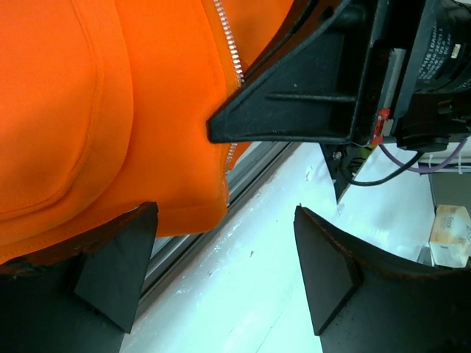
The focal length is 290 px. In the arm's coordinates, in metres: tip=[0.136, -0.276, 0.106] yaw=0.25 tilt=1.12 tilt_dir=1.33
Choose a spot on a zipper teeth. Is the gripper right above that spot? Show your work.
Zipper teeth: pixel (236, 69)
Spot straight below the gripper: (205, 209)
Offset right in the picture ~ 0.000 m
Offset up in the picture ~ 0.072 m
Picture right, in the arm's axes = (cos(yaw), sin(yaw)) = (cos(0.25), sin(0.25)) = (0.969, 0.247)
Picture up, in the arm's axes = (-sin(yaw), cos(yaw)) = (-0.247, 0.969)
Move = offset right * picture right + offset up * picture up = 0.000 * (0.969, 0.247) + 0.072 * (-0.247, 0.969) = (-0.018, 0.070) m
Target = tip + move = (0.136, -0.276) + (-0.018, 0.070) = (0.118, -0.206) m
Distance to move = sqrt((-0.018)**2 + 0.070**2) = 0.072 m
Lined up (within 0.02 m)? 0.072 >= 0.02, so no
